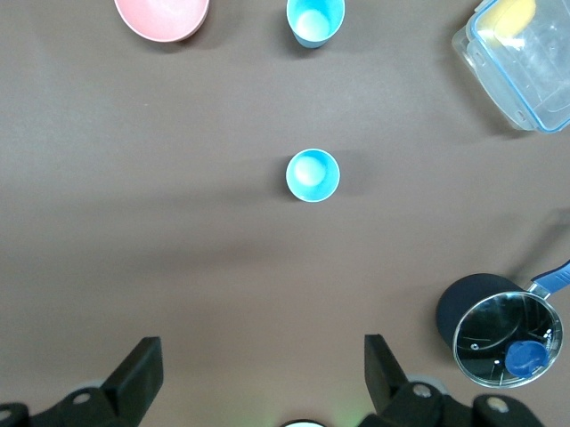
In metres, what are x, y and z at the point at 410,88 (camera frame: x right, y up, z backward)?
(0.195, 0.201, -0.543)

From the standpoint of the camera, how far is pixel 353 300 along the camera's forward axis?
62.2 cm

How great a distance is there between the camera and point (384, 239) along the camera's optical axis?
1.960ft

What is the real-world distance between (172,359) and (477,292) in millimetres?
560

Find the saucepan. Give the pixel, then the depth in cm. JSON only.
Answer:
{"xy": [498, 334], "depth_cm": 56.8}

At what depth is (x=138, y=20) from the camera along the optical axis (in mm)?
509

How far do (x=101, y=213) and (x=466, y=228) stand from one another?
2.075 ft

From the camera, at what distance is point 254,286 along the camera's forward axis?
0.622 metres

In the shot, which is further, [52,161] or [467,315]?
[52,161]

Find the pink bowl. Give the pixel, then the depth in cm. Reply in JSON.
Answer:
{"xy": [162, 16], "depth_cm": 52.3}

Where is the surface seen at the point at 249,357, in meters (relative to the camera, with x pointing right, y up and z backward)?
(-0.071, -0.271, -0.653)

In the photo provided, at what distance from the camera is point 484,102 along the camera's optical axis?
1.787ft

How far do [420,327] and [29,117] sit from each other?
0.771 m

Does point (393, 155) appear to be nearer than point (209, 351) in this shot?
Yes

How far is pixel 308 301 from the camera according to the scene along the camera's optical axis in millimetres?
625

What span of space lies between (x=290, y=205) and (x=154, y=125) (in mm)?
262

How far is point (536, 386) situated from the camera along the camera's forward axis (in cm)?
64.9

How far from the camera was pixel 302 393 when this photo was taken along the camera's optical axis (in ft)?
2.189

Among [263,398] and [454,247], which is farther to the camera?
[263,398]
